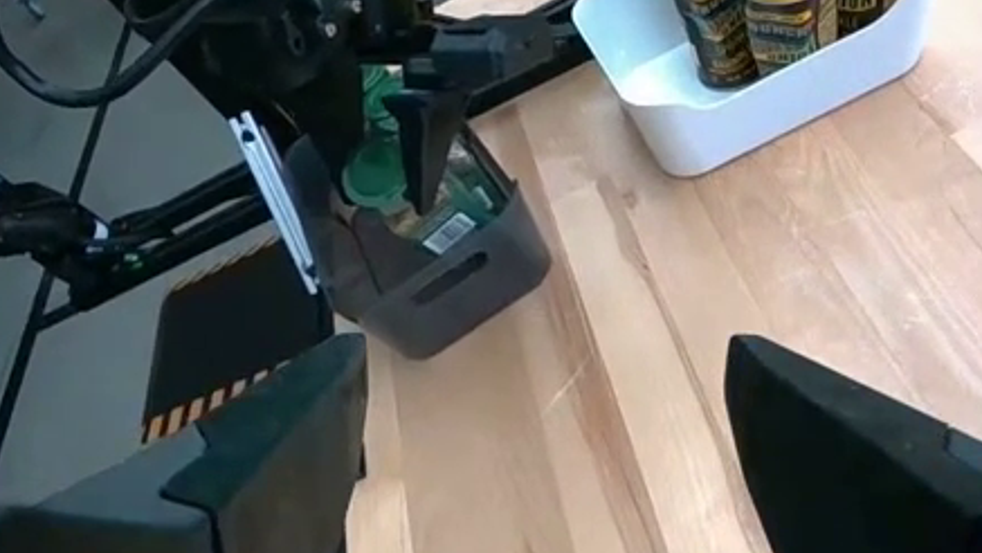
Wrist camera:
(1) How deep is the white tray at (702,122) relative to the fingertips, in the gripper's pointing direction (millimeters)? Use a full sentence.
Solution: For the fingertips to be even with the white tray at (702,122), the arm must advance 341mm.
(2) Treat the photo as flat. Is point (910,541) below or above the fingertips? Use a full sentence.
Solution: In the photo, point (910,541) is below the fingertips.
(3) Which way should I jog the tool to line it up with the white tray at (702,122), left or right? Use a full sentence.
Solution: From the hand's current position, the white tray at (702,122) is to the right.
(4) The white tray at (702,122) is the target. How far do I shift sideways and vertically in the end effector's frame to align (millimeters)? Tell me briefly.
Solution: The gripper should go 125mm right and 36mm down.
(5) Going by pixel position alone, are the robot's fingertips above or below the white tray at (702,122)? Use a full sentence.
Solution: The robot's fingertips appear below the white tray at (702,122) in the image.
